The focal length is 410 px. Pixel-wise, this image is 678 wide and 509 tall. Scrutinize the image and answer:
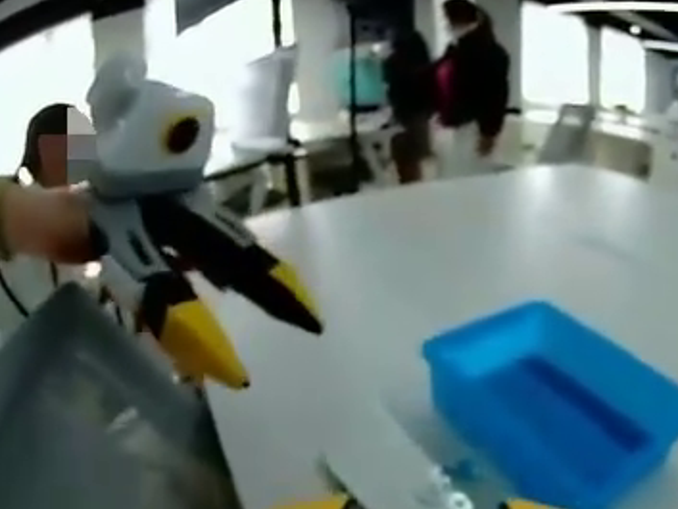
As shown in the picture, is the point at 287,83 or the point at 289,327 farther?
the point at 287,83

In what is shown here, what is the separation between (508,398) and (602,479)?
101 millimetres

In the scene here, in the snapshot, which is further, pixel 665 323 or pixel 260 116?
pixel 260 116

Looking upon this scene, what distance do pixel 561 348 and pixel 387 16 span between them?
6.240ft

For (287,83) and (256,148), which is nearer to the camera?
(287,83)

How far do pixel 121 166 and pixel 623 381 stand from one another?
0.347m

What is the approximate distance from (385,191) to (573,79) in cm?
510.3

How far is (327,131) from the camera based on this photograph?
2415mm

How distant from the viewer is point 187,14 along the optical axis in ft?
3.050

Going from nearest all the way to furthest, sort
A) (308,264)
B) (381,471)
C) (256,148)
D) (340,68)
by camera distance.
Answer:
(381,471), (308,264), (256,148), (340,68)

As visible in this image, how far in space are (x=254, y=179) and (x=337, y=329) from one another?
1961mm

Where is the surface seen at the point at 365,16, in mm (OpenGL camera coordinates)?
(71, 1159, -1738)

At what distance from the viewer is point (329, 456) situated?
10.27 inches

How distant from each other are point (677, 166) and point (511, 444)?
8.899ft

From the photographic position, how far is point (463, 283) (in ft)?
1.541

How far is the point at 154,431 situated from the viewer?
266 millimetres

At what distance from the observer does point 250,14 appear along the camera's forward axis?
345.8 cm

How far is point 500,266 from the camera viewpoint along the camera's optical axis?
501mm

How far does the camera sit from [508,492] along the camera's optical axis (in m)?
0.206

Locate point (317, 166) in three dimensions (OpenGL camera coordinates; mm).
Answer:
(-168, 645, -2942)

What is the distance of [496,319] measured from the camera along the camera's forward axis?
30.2 cm

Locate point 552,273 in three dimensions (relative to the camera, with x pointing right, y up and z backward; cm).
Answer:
(26.9, -2.1, -46.6)

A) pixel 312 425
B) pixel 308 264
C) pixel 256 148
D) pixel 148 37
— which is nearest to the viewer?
pixel 312 425
